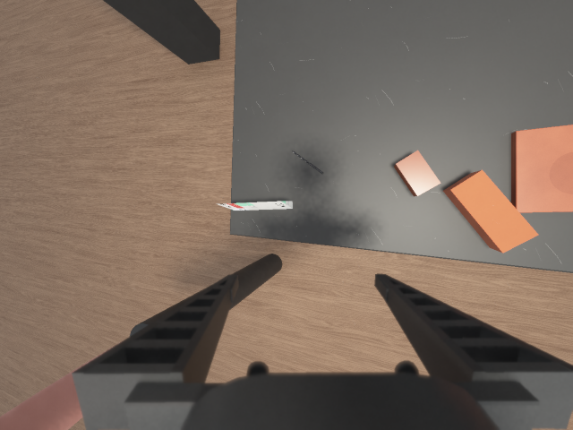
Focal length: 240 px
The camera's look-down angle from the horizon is 70°.
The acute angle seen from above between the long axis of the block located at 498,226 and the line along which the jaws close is 54°.
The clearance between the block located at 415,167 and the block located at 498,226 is 12 millimeters.
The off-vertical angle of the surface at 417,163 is 90°.
